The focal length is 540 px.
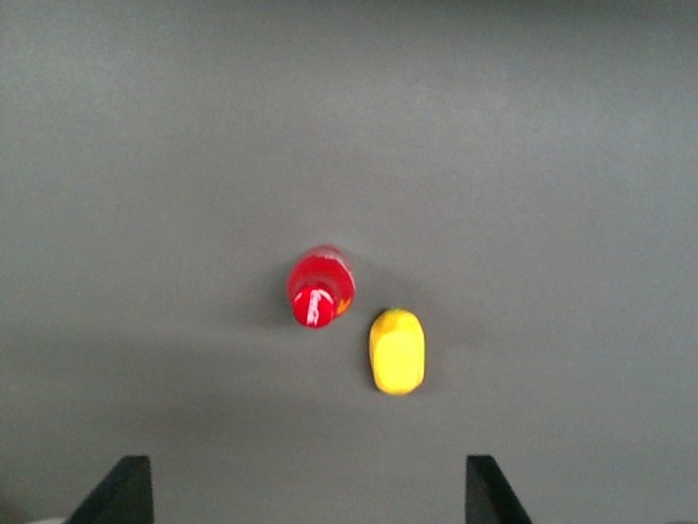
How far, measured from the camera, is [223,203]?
502 millimetres

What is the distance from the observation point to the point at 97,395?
518mm

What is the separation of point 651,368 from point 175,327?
46.9 cm

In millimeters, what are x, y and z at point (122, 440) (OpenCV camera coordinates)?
(-228, 179, 523)

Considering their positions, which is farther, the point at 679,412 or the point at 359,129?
the point at 679,412

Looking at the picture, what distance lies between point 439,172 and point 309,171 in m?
0.121

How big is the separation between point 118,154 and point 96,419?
0.262 metres

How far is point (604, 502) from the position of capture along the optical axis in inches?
21.24

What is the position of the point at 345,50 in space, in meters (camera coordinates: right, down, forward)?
(-0.003, -0.191, 0.490)

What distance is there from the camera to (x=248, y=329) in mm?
514

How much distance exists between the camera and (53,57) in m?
0.485

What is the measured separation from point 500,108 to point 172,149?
1.003 ft

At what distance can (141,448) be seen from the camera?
20.63 inches

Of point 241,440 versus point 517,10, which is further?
point 241,440

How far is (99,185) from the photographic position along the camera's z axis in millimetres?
497

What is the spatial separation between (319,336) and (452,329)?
129mm

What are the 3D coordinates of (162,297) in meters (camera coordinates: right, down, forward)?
(-0.180, 0.034, 0.509)

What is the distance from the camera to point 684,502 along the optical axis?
541 mm

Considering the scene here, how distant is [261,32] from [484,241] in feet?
0.923

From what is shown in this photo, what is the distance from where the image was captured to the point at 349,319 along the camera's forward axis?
51.5 centimetres
